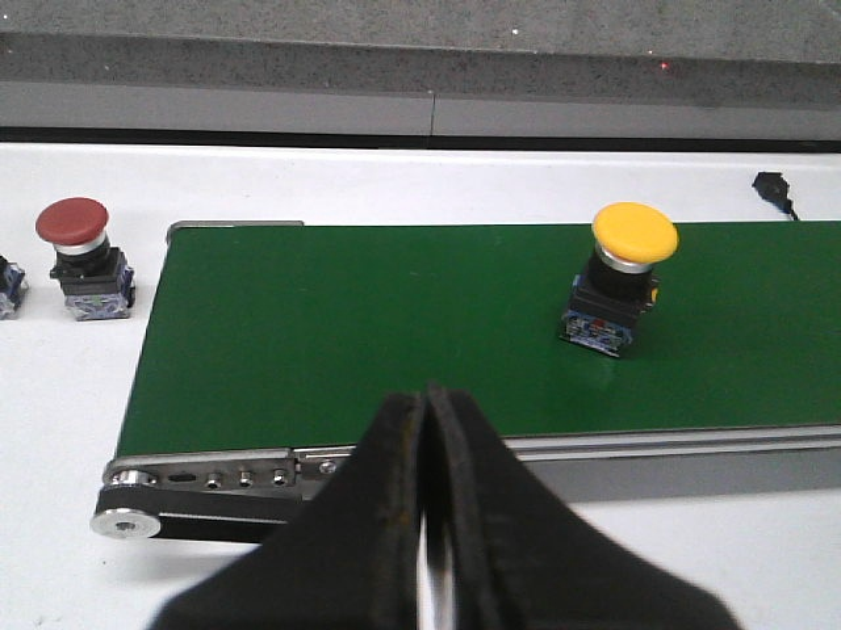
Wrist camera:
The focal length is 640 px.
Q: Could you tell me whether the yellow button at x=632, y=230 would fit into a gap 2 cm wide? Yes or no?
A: no
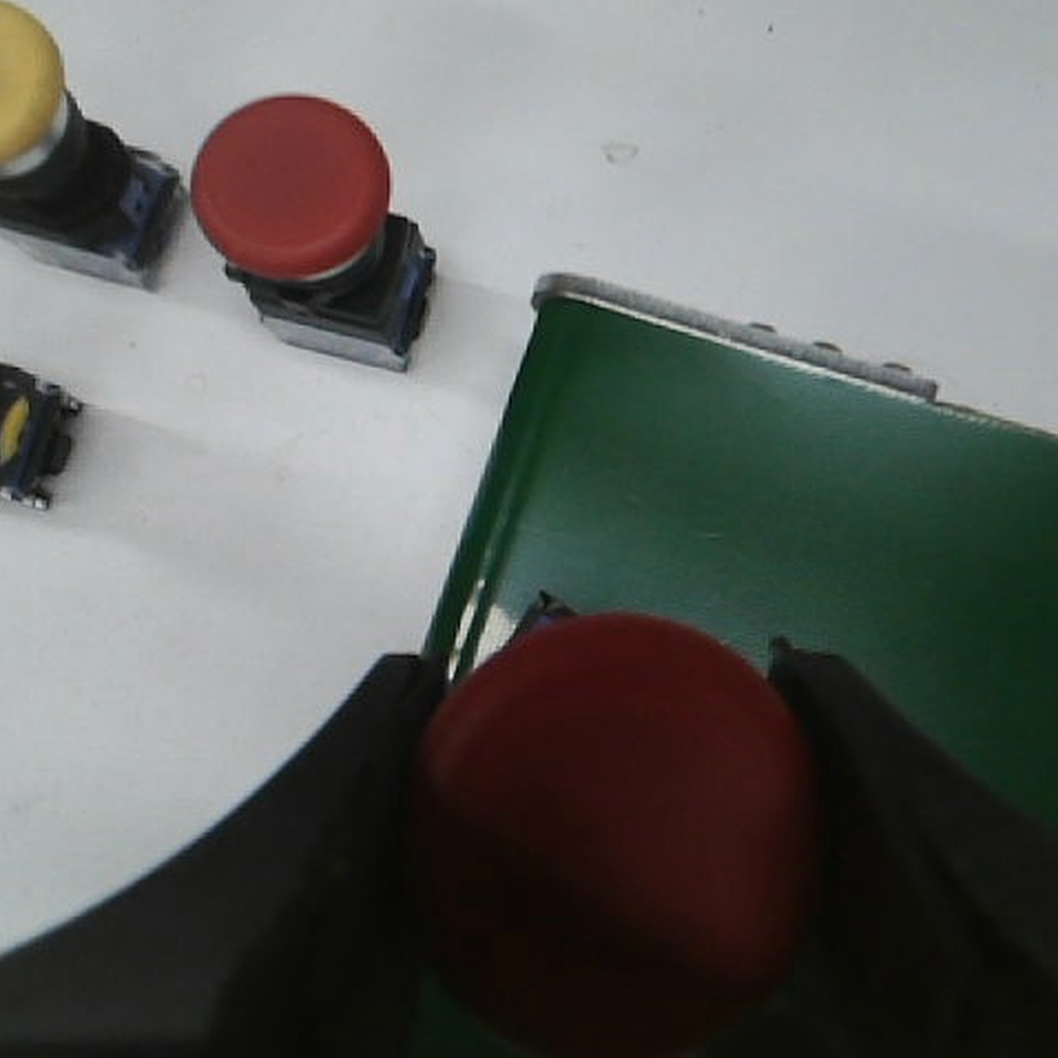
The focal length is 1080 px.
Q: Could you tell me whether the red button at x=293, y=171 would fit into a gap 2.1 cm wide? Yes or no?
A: no
